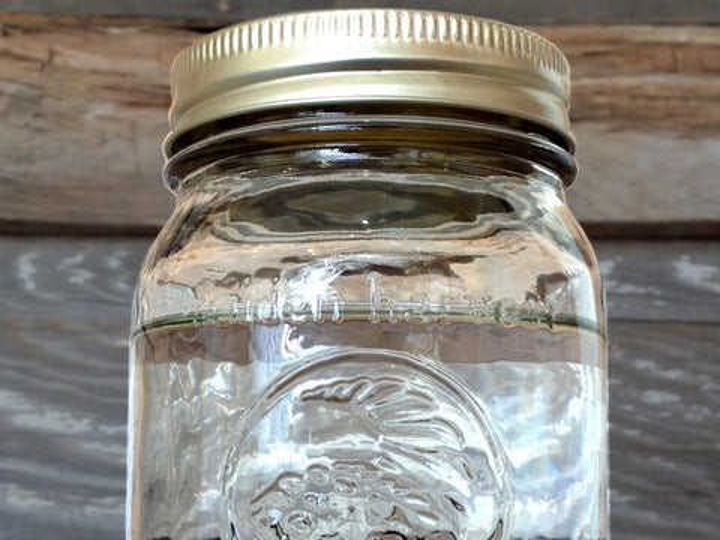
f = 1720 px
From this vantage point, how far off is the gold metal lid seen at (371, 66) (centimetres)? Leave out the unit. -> 30.9
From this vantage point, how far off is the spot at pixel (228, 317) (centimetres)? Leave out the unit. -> 32.7
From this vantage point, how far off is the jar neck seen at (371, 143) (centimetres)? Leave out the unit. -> 31.8
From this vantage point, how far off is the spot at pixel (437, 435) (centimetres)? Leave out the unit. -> 32.7
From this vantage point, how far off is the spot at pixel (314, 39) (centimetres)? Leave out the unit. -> 31.0
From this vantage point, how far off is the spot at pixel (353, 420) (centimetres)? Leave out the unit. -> 32.6
